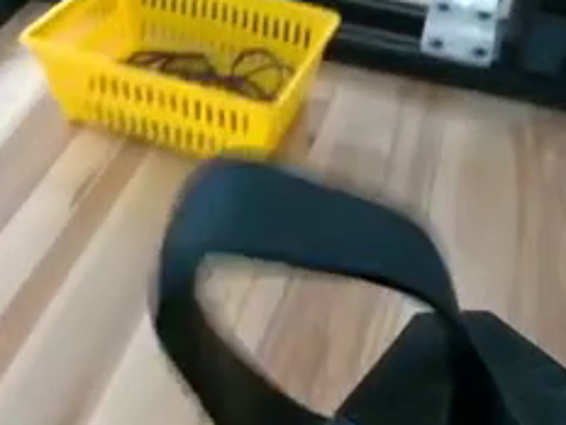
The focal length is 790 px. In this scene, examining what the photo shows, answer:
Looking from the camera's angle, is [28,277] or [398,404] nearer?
[398,404]

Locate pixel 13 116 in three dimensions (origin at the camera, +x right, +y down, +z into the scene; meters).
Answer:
(-0.157, -0.057, 0.490)

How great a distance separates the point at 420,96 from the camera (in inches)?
20.95

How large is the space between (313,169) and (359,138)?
0.04 metres

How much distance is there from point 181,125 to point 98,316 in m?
0.12

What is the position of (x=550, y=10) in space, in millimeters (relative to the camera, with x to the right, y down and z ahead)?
(173, -130, 494)

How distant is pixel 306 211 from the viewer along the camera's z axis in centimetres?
9.3

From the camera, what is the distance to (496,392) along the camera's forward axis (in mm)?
78

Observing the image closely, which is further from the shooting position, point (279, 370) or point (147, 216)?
point (147, 216)

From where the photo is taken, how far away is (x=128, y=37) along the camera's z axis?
537 mm

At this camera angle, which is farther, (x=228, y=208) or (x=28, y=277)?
(x=28, y=277)

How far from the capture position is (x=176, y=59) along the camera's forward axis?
534mm

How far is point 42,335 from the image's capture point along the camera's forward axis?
0.38 metres

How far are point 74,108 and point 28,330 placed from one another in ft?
0.50

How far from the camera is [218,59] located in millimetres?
530

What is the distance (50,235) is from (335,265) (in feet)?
1.16

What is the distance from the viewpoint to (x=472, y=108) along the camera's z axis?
20.69 inches
